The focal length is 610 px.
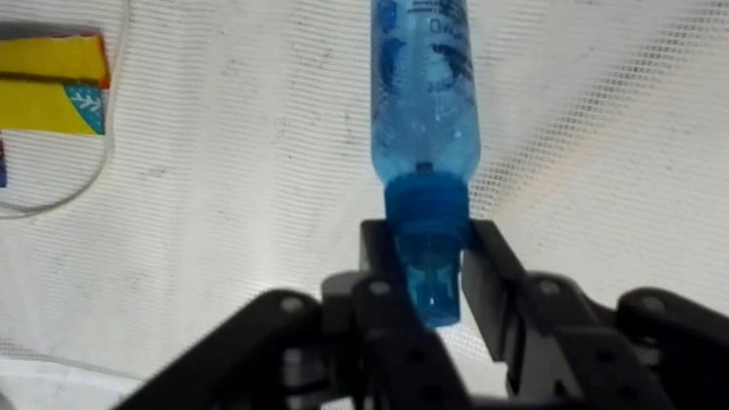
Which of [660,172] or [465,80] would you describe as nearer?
[465,80]

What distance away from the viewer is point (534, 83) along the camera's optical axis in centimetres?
25.8

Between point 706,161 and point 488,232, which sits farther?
point 706,161

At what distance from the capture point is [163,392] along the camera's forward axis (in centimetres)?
9.4

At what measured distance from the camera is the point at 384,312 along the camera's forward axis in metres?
0.119

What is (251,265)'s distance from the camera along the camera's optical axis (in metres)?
0.296

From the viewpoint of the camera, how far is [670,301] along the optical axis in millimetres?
125

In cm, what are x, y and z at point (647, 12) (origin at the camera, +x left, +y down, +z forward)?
(-10.9, -7.5, 24.6)

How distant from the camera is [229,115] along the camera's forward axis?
276 mm

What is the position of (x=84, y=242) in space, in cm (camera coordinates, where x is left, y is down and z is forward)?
(14.3, 1.9, 30.2)

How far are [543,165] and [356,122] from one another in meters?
0.082

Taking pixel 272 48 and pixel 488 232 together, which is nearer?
pixel 488 232

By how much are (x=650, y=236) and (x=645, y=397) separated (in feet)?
0.645

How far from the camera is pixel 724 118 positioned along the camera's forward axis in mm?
254

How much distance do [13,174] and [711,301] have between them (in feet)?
1.081

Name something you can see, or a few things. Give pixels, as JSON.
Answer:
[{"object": "pale mesh", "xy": [242, 141]}]

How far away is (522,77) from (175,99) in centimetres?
15.3

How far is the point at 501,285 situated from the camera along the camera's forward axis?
13.8 cm
